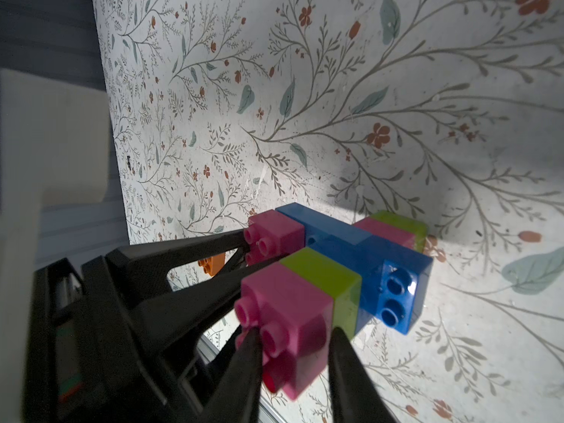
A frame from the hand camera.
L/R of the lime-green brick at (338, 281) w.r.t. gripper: Right
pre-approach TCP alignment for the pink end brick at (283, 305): Left 0.006m, up 0.017m
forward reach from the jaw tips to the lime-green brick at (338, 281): 0.015m
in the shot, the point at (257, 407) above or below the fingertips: Below
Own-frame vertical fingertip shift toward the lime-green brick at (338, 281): Up
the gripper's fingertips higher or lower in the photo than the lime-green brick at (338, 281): Lower
